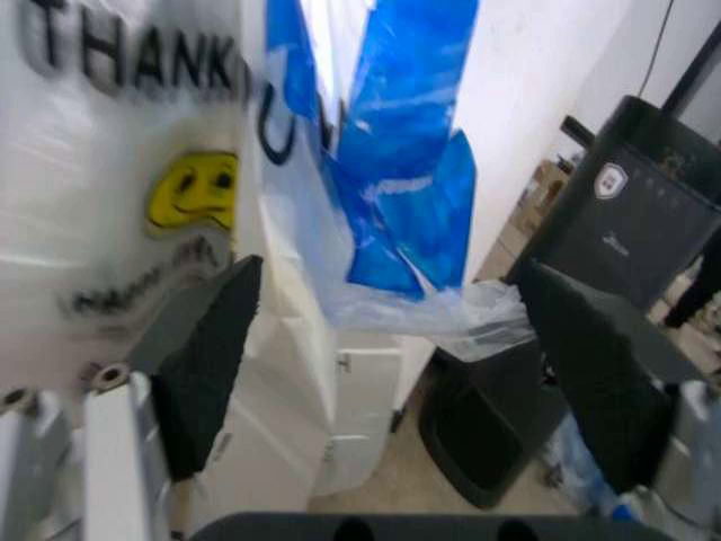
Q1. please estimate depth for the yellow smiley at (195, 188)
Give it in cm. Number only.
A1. 30.6

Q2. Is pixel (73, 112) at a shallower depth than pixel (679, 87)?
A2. yes

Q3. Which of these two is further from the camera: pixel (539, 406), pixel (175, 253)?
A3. pixel (539, 406)

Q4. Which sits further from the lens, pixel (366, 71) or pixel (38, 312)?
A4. pixel (38, 312)

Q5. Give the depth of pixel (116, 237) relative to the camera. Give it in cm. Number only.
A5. 27.0

